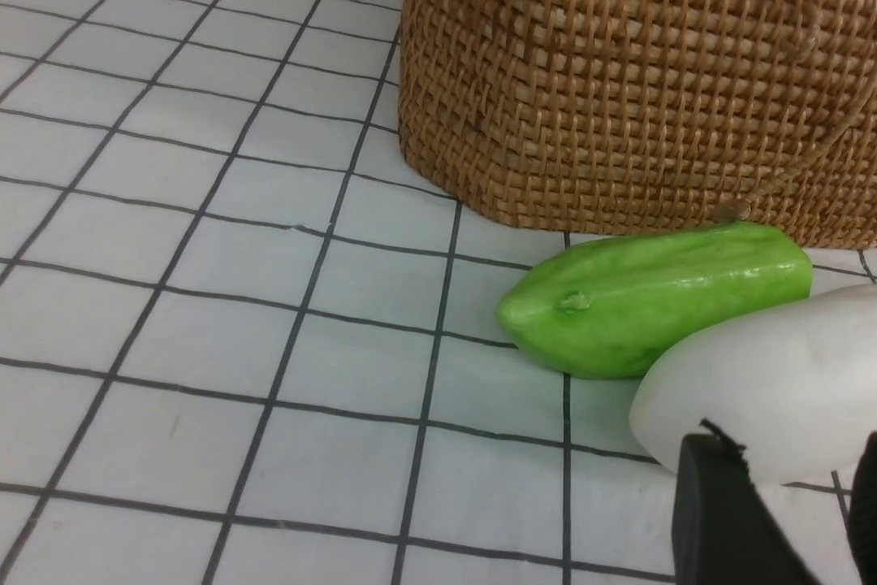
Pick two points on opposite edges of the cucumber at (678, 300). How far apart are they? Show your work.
Physical size ≈ 11.1 cm
Endpoints: (498, 323), (810, 284)
Size in pixels = √((810 − 498)² + (323 − 284)²) = 314 px
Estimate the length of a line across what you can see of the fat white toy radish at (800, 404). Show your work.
Physical size ≈ 5.1 cm
Endpoints: (774, 308), (820, 474)
Size in pixels = √((820 − 774)² + (474 − 308)²) = 172 px
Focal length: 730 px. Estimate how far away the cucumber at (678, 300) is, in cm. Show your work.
Depth = focal length × physical size ÷ size in pixels = 730 × 11.1 ÷ 314 = 25.8 cm
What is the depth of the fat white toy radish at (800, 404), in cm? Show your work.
Depth = focal length × physical size ÷ size in pixels = 730 × 5.1 ÷ 172 = 21.6 cm
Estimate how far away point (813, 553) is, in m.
0.228
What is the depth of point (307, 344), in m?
0.240
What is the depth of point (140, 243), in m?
0.255
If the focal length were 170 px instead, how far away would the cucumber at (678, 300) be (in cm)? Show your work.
Depth = focal length × physical size ÷ size in pixels = 170 × 11.1 ÷ 314 = 6.0 cm
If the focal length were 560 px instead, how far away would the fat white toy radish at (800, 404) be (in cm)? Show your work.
Depth = focal length × physical size ÷ size in pixels = 560 × 5.1 ÷ 172 = 16.6 cm
